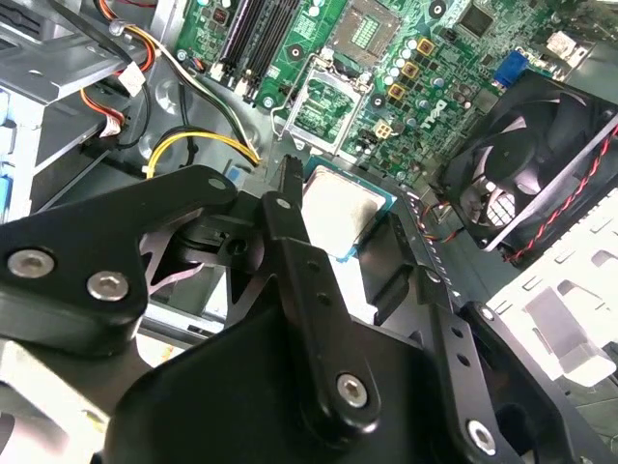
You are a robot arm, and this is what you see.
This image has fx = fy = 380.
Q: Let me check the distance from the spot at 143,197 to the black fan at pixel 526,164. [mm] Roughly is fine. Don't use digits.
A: two hundred eight millimetres
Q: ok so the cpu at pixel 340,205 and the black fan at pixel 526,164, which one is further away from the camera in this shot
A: the black fan
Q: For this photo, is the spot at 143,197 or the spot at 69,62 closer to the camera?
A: the spot at 143,197
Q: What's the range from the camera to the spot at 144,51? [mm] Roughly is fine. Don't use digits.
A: two hundred fifty-nine millimetres
